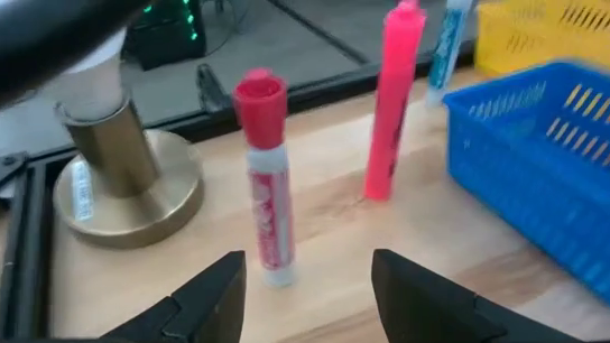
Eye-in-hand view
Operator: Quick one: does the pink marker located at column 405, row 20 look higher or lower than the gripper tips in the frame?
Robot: higher
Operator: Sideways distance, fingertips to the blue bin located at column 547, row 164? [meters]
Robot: right 0.123 meters
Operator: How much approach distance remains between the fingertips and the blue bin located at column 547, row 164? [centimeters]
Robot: about 7.9 centimeters
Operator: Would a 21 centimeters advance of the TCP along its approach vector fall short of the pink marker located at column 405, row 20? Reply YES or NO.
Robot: NO
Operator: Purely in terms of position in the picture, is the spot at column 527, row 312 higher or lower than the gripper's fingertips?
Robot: lower
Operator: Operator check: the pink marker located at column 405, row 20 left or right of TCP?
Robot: right
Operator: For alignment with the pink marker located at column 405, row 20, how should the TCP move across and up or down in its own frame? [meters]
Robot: right 0.048 meters; up 0.079 meters
